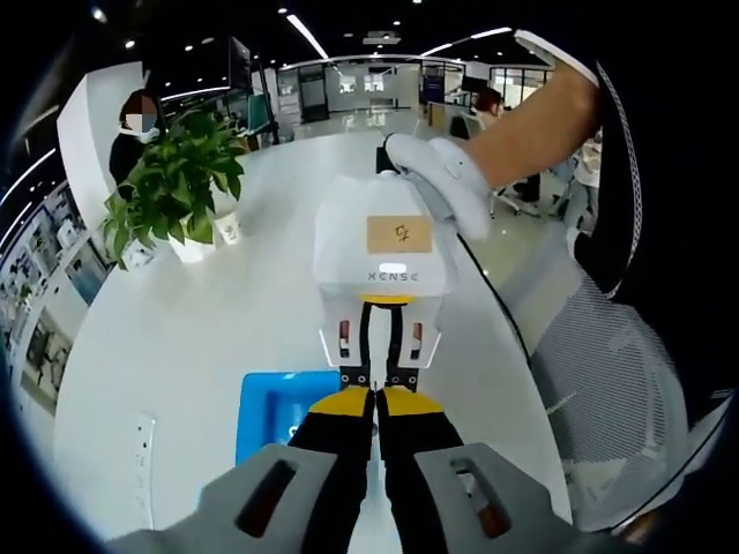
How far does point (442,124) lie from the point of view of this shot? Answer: 157.4 in.
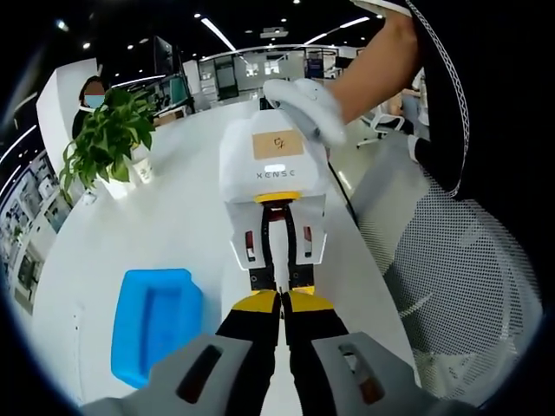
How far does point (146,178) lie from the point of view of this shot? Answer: 18.3 in.
